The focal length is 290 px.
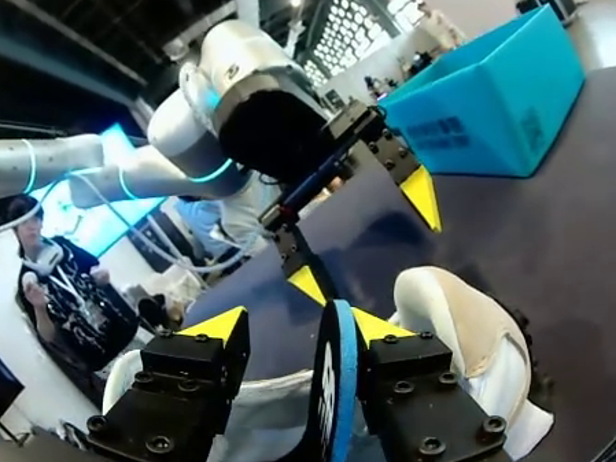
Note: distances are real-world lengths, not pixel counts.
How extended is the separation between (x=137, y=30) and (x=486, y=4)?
20.924ft

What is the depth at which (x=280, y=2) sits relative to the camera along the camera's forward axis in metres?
5.308

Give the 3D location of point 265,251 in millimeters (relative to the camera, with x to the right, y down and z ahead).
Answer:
(-116, 57, 789)

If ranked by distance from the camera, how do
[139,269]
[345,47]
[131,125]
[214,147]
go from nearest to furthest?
[214,147]
[139,269]
[131,125]
[345,47]

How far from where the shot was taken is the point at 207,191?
1.337 feet

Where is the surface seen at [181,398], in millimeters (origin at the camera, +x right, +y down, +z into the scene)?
(-34, 47, 65)

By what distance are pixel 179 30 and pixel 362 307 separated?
6603mm

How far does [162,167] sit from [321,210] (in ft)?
1.411

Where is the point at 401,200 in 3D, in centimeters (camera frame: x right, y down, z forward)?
(15.6, -4.9, 46.5)

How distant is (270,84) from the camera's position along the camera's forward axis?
17.6 centimetres

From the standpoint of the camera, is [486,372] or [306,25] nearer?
[486,372]

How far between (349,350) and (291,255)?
0.141 metres

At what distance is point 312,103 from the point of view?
20.9cm

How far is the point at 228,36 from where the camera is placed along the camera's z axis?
0.284 meters

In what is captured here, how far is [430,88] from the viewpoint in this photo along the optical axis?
1.013 ft

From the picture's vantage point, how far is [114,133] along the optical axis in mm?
1502

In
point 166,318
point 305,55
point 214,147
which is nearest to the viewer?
point 214,147

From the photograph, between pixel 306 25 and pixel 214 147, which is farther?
pixel 306 25

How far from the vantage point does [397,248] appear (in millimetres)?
360

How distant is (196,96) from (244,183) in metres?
0.156

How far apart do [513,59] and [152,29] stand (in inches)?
247.77

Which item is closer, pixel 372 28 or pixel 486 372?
pixel 486 372

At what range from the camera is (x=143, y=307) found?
2.930m
